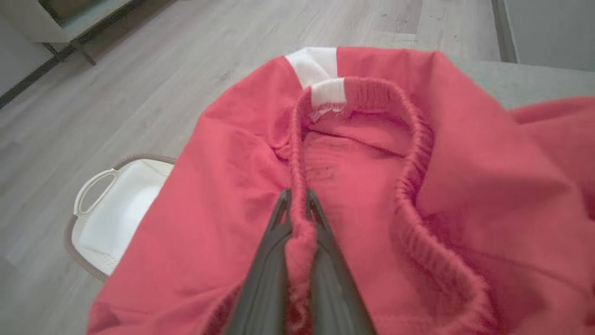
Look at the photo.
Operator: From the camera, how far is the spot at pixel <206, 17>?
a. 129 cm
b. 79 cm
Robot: a
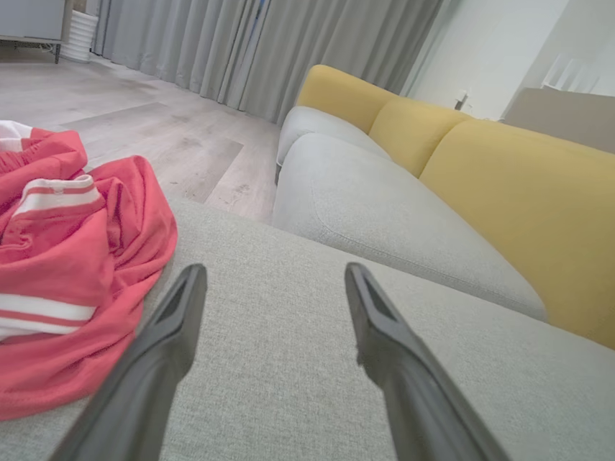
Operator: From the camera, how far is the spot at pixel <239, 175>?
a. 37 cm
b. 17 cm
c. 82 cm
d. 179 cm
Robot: d
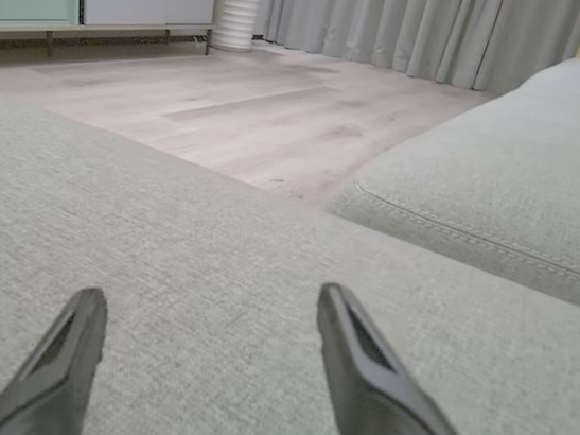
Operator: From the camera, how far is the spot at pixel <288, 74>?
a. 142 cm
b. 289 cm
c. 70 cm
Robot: b
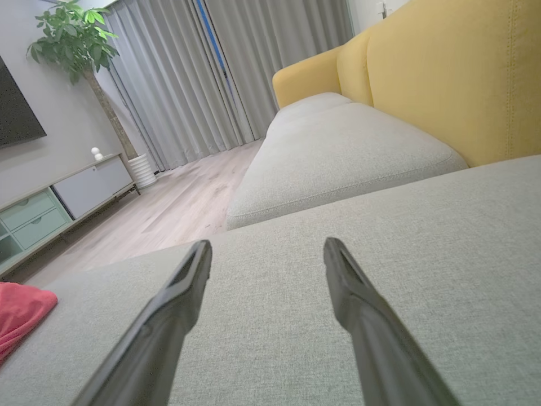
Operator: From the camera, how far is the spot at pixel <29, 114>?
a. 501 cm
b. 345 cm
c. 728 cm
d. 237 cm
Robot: d
